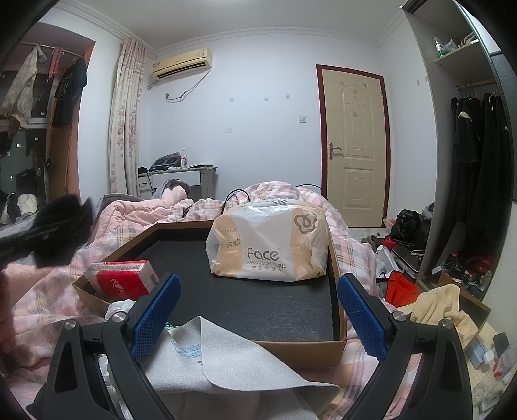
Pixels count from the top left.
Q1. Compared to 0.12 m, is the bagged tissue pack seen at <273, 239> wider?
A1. no

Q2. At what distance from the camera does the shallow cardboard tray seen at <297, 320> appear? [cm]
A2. The shallow cardboard tray seen at <297, 320> sits about 16 cm away.

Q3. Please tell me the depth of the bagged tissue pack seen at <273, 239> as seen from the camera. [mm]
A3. The depth is 211 mm.

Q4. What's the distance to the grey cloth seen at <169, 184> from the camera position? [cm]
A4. Its depth is about 87 cm.

